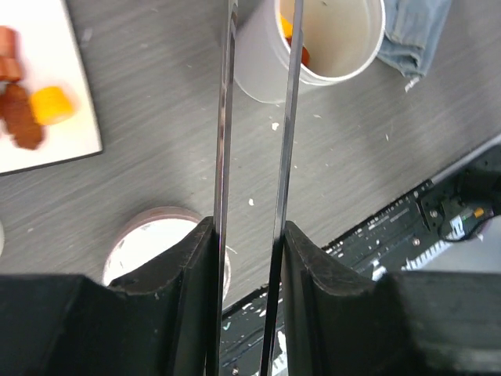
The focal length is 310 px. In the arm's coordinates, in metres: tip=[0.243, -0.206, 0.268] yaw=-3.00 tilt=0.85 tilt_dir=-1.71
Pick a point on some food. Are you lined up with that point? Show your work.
Food: at (51, 106)
Spot straight below the gripper: (187, 188)
Error right in the picture ≈ -0.136 m
Error up in the picture ≈ 0.085 m
Picture right, in the arm's axes = (cos(yaw), sin(yaw)) = (cos(-3.00), sin(-3.00)) = (-0.990, -0.141)
Picture up, in the arm's axes = (-sin(yaw), cos(yaw)) = (0.141, -0.990)
Move = error right × picture right + error up × picture up = -0.136 × (-0.990, -0.141) + 0.085 × (0.141, -0.990) = (0.147, -0.065) m
Goal = tip + move = (0.243, -0.206) + (0.147, -0.065) = (0.390, -0.271) m
Length of the move = √(0.147² + (-0.065)²) = 0.161 m
Lined up (within 0.02 m)? 0.161 ≥ 0.02, so no
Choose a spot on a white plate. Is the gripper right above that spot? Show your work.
White plate: at (48, 48)
Spot straight below the gripper: (187, 188)
Error right in the picture ≈ -0.144 m
Error up in the picture ≈ 0.148 m
Picture right, in the arm's axes = (cos(yaw), sin(yaw)) = (cos(-3.00), sin(-3.00)) = (-0.990, -0.141)
Picture up, in the arm's axes = (-sin(yaw), cos(yaw)) = (0.141, -0.990)
Move = error right × picture right + error up × picture up = -0.144 × (-0.990, -0.141) + 0.148 × (0.141, -0.990) = (0.163, -0.126) m
Goal = tip + move = (0.243, -0.206) + (0.163, -0.126) = (0.406, -0.332) m
Length of the move = √(0.163² + (-0.126)²) = 0.206 m
Lined up (within 0.02 m)? 0.206 ≥ 0.02, so no
